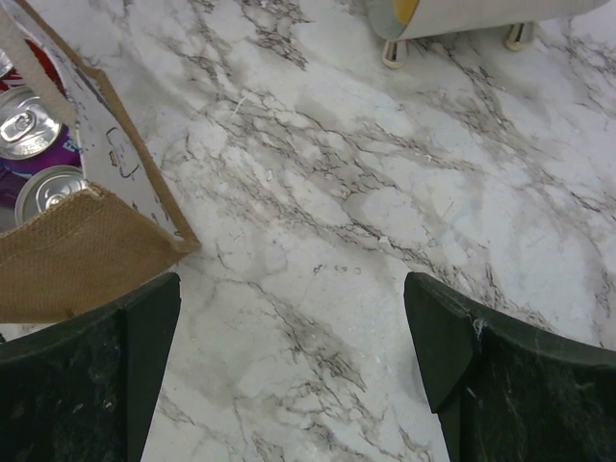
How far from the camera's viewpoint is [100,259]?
25.7 cm

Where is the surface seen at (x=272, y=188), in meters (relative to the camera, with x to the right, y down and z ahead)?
(-0.035, -0.042, 0.356)

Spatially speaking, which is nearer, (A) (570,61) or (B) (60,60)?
(B) (60,60)

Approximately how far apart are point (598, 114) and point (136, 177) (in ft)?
1.389

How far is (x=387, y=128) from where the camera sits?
0.366 meters

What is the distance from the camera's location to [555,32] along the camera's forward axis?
383mm

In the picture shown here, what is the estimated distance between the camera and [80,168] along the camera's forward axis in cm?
24.1

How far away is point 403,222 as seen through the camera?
1.137ft

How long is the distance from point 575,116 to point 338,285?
0.283 m

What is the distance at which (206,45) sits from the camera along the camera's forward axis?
38.9 cm

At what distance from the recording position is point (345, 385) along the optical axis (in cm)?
32.0

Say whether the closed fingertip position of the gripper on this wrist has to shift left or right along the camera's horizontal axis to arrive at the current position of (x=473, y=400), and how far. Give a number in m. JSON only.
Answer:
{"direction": "right", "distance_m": 0.046}

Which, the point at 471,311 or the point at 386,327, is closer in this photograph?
the point at 471,311

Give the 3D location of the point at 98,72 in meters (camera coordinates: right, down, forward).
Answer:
(-0.214, -0.162, 0.380)

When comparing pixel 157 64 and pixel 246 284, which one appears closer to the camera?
pixel 246 284

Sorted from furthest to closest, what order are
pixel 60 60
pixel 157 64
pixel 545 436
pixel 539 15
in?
pixel 157 64 > pixel 539 15 > pixel 60 60 > pixel 545 436

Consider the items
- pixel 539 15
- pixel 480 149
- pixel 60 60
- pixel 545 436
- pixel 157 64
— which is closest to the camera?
pixel 545 436

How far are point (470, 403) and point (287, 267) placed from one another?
10.08 inches

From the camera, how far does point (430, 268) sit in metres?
0.338

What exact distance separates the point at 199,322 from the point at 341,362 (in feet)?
0.420

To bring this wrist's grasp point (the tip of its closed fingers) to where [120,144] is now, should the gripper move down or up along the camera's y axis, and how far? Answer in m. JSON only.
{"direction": "up", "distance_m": 0.080}

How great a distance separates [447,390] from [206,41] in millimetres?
400

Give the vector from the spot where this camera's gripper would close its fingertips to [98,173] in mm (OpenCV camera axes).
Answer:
(-109, -51, 57)

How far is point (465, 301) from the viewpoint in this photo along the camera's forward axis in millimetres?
110

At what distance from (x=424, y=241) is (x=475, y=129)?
123 mm

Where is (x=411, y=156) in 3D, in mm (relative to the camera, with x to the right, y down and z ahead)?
(96, -73, 359)

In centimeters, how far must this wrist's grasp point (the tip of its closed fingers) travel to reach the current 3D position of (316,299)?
19.0
